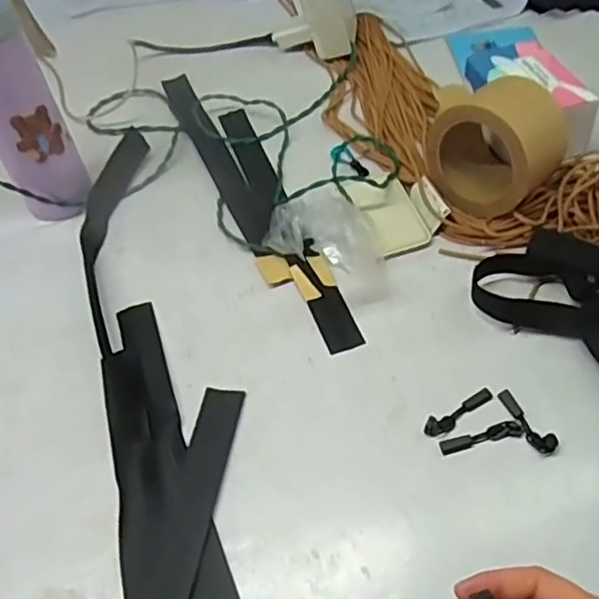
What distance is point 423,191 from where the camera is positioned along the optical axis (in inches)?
23.54

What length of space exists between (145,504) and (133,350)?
13.5cm

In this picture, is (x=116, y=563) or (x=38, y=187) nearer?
(x=116, y=563)

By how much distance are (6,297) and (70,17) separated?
0.511 metres

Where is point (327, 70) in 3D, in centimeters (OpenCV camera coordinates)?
(3.5, -27.4, 77.4)

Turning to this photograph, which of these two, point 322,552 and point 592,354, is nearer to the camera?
point 322,552

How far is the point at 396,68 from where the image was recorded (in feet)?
2.467

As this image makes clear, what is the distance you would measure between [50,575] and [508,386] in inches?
13.50

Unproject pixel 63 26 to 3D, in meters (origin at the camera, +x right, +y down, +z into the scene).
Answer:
(-0.313, -0.366, 0.910)

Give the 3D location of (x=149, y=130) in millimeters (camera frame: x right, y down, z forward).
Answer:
(-157, -178, 704)

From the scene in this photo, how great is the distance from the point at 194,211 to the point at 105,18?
44.0 cm

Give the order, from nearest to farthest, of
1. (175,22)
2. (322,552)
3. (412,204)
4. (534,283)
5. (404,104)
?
(322,552) < (534,283) < (412,204) < (404,104) < (175,22)

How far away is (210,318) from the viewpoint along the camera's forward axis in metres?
0.554

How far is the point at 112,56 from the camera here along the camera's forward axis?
0.878 meters

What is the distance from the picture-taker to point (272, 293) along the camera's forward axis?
22.14 inches

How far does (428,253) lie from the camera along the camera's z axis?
579 millimetres

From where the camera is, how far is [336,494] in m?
0.446

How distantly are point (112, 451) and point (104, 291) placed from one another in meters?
0.157

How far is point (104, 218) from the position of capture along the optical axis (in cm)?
63.3

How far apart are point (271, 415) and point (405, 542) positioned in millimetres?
137

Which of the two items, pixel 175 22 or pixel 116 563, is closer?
pixel 116 563

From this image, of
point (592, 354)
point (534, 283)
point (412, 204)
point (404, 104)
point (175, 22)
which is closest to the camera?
point (592, 354)

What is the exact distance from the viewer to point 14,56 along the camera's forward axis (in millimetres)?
547
